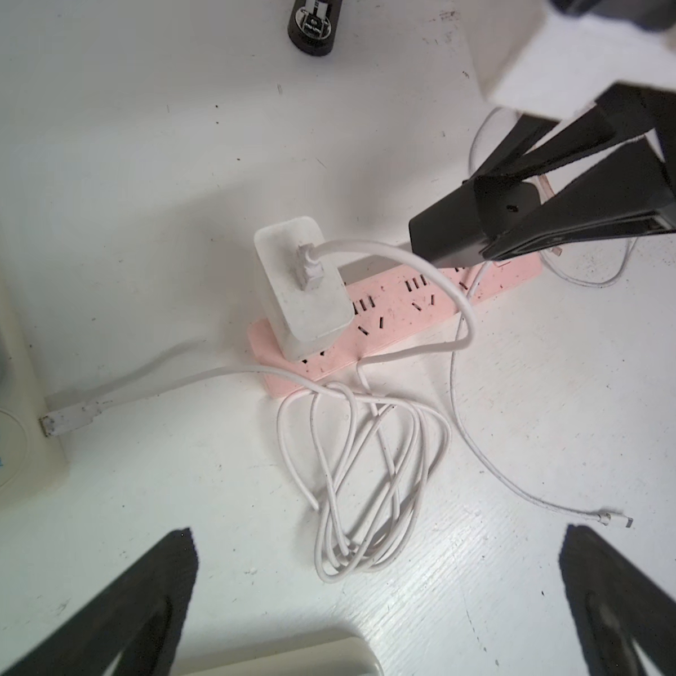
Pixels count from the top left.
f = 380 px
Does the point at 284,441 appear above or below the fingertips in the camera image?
In the camera image, the point at 284,441 is above the fingertips.
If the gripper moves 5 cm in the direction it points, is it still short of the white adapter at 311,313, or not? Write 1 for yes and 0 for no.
1
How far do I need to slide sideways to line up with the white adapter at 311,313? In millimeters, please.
Should be 32 mm to the left.
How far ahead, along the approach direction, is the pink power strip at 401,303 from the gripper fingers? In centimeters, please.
Around 17.1 cm forward.
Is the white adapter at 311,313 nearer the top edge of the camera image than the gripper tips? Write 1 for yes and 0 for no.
1.
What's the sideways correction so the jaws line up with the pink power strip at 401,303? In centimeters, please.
Around 1.3 cm to the right.
